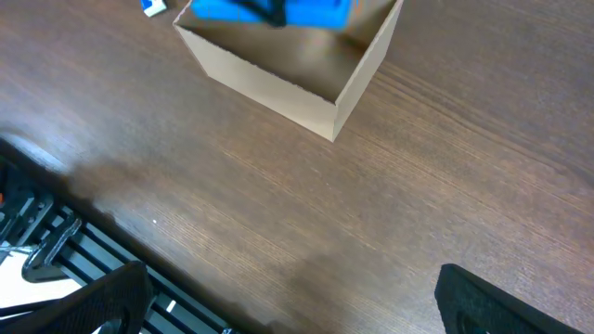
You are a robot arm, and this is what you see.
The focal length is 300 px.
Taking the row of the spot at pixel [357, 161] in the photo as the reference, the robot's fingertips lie below it.
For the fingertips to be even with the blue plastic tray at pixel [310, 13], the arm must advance 7.8 inches.
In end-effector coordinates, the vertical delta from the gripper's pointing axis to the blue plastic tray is 3.3 inches up.
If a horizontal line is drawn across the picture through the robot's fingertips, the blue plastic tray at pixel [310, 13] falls above it.
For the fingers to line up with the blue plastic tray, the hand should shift 0.5 inches to the right.
